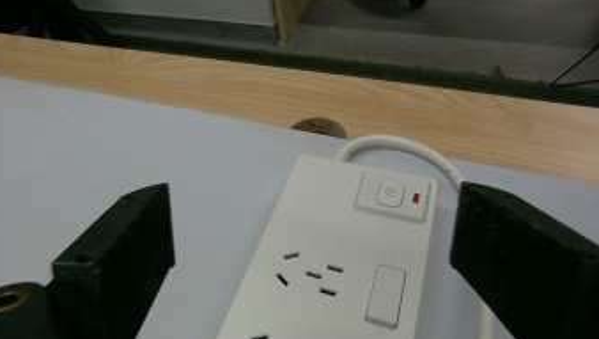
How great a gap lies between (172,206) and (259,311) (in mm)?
110

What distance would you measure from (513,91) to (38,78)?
1277 millimetres

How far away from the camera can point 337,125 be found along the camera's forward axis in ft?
1.066

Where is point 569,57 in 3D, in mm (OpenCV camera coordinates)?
(896, -370, 1329)

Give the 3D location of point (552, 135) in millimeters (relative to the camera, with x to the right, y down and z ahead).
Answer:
(189, -25, 298)

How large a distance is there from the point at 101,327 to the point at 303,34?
5.268ft

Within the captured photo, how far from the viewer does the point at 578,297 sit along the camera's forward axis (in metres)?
0.069

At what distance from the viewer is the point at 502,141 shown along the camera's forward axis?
0.299 m

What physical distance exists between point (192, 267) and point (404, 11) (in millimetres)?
1631

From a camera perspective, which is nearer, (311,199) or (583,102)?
(311,199)

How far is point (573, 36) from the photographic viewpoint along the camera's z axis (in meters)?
1.405

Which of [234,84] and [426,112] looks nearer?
[426,112]

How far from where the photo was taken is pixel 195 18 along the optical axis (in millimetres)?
1534

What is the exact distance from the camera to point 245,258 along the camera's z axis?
0.228 metres

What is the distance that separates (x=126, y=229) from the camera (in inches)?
2.83

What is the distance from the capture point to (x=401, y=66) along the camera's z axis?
1.375m

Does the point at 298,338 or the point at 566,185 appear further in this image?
the point at 566,185

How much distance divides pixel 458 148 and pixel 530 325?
23.6 cm

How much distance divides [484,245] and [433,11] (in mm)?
1708

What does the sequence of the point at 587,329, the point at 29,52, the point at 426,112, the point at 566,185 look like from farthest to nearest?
the point at 29,52 > the point at 426,112 > the point at 566,185 > the point at 587,329

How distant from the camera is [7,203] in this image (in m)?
0.272

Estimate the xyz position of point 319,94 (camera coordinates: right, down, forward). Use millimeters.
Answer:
(18, -67, 354)

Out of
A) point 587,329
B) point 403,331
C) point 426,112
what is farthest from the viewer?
point 426,112
